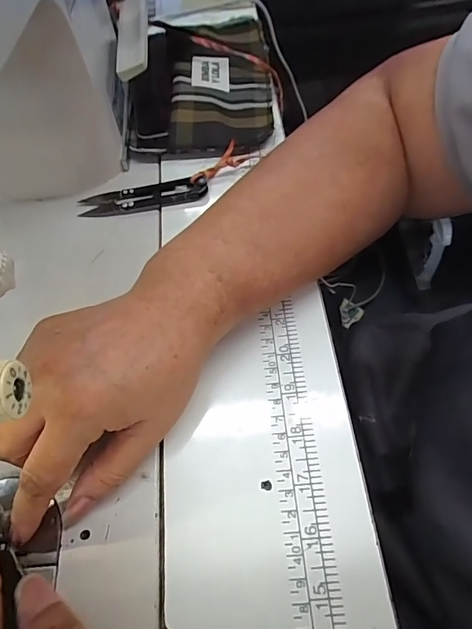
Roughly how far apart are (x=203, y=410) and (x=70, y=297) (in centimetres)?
13.6

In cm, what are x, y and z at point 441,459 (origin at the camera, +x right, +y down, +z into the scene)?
(11.7, 8.3, 24.6)

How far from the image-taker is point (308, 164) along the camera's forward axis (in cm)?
27.1

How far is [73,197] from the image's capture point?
0.342 meters

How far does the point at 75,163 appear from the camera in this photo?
0.330m

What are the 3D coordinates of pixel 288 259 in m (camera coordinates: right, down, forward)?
(0.030, -0.032, 0.249)

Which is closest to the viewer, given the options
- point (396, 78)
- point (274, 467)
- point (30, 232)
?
point (274, 467)

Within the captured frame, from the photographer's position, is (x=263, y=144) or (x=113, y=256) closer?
(x=113, y=256)

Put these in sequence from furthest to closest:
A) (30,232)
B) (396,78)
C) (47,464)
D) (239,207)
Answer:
(30,232) > (396,78) > (239,207) > (47,464)

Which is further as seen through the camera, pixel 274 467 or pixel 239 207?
pixel 239 207

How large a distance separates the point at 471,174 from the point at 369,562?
0.219m

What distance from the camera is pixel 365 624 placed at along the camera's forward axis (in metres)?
0.191

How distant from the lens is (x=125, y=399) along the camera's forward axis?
199mm

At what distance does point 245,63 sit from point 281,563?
412 millimetres

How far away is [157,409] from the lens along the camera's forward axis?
21.3 centimetres

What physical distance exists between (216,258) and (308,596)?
17.3cm

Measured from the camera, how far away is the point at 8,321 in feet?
0.967

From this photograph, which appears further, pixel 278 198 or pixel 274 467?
pixel 278 198

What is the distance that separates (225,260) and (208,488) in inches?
4.87

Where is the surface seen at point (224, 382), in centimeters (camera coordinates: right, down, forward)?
(-0.7, 4.1, 25.4)

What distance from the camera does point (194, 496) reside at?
8.78 inches

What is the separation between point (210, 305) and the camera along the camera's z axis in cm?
22.9

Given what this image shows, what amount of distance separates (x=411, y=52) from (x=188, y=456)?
0.298m
